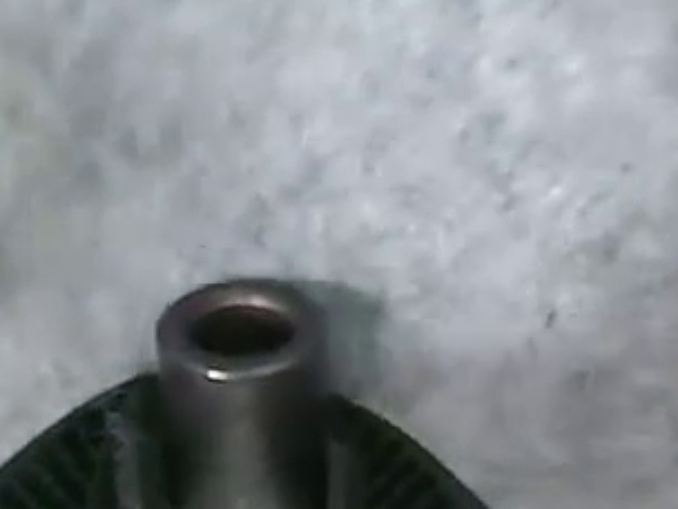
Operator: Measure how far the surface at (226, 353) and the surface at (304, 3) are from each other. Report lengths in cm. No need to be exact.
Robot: 4 centimeters
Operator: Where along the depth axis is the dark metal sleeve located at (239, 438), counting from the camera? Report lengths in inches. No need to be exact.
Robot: 4 inches
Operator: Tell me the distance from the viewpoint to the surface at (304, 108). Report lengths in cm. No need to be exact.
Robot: 11 centimeters
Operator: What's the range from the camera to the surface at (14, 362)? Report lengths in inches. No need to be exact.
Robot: 5 inches
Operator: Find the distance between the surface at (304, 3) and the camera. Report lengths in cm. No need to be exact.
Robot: 10 centimeters
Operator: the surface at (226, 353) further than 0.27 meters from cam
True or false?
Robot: False
